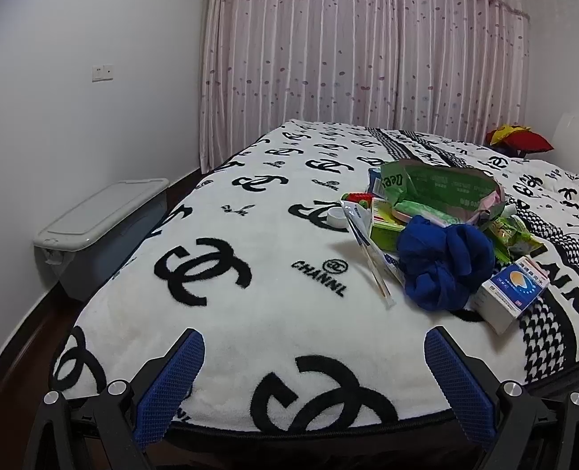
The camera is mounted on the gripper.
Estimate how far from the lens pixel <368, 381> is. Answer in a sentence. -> Looking through the camera, pixel <368, 381> is about 18.9 centimeters away.
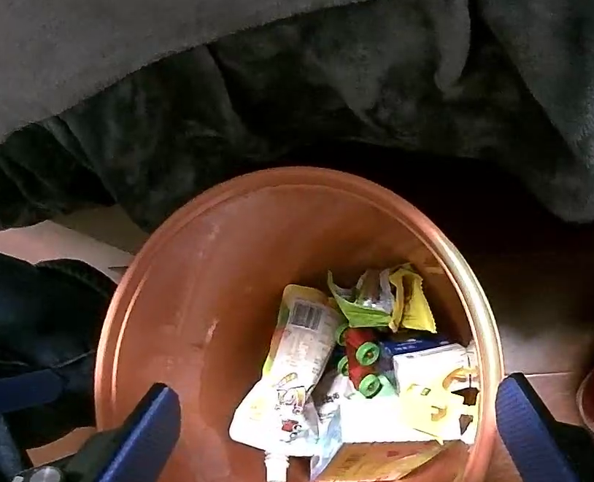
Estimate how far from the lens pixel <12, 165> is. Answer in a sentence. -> Looking through the camera, pixel <12, 165> is about 29.0 centimeters away.
